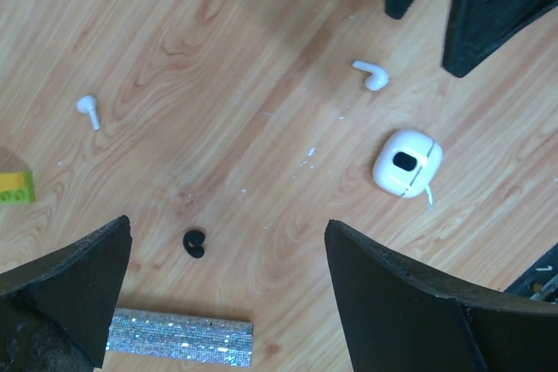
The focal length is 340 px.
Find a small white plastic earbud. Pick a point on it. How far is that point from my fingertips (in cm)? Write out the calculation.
Where the fingertips would meet: pixel (228, 226), depth ≈ 14.9 cm
Small white plastic earbud: pixel (376, 82), depth ≈ 27.5 cm
Ahead = object depth - fingertip depth = 27.5 - 14.9 = 12.6 cm
Right of the fingertips ≈ 11.9 cm
Down from the fingertips ≈ -10.3 cm
Total distance = sqrt(ahead^2 + right^2 + down^2) = sqrt(12.6^2 + 11.9^2 + (-10.3)^2) = 20.2 cm
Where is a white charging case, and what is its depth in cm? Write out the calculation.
Position in the image: (409, 160)
Edges: (391, 192), (423, 134)
Apparent span = sqrt((423 - 391)^2 + (192 - 134)^2) = 66 px
Real span ≈ 5.2 cm
Depth = focal length * real span / apparent span = 340 * 5.2 / 66 = 26.8 cm
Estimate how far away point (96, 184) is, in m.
0.332
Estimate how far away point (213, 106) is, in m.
0.307
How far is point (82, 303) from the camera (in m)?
0.100
